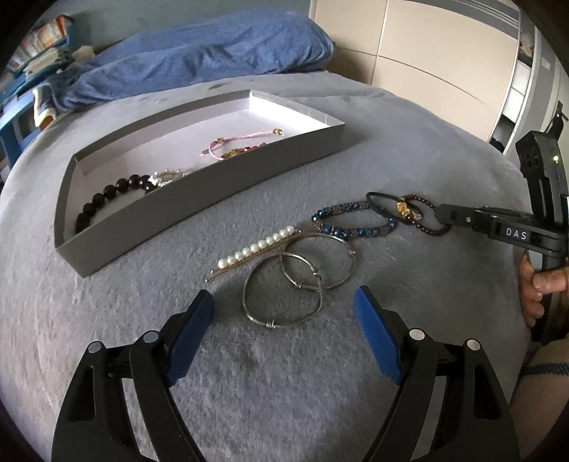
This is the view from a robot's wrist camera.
the grey box @ [199, 199] distance from viewpoint (mm):
151
the blue duvet @ [192, 60] distance from viewpoint (mm):
609
point [263, 206] distance from viewpoint (mm):
169
the pearl clip @ [256, 249] distance from viewpoint (mm):
137
point [208, 396] distance from viewpoint (mm):
80
point [119, 242] distance from viewpoint (mm):
119
